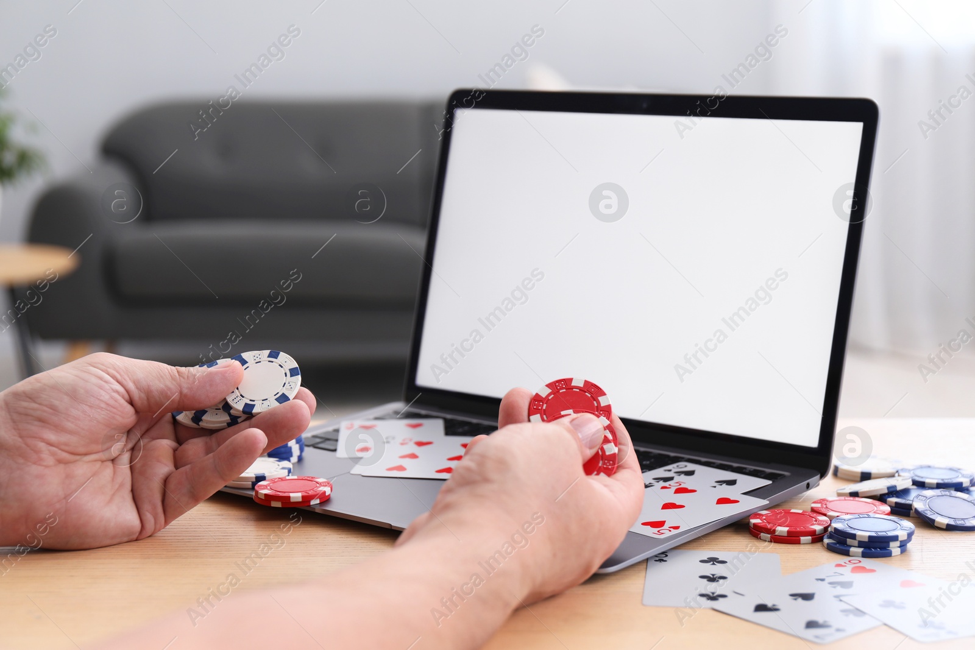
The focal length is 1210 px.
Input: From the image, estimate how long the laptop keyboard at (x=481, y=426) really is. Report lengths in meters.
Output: 0.290 metres
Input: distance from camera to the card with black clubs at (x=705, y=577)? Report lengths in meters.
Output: 0.557 metres
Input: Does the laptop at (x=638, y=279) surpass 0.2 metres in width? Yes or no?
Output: yes
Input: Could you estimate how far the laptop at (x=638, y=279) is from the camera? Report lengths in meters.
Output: 0.752 metres
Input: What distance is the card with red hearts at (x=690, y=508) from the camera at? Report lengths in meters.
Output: 0.617 metres
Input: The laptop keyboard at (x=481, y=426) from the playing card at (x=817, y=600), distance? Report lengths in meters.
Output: 0.298 metres
